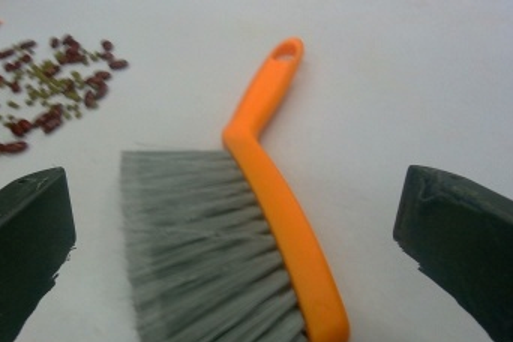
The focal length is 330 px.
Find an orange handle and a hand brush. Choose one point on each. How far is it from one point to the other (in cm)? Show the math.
Orange handle: at (321, 305), depth ≈ 11.6 cm
Hand brush: at (237, 297), depth ≈ 12.0 cm
Offset across the image ≈ 3.0 cm
Depth offset = 12.0 − 11.6 = 0.4 cm
Distance = √(offset across the image² + depth offset²) = √(3.0² + 0.4²) = 3.0 cm
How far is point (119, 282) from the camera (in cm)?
14.5
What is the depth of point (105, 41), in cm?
29.6
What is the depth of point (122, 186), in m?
0.181
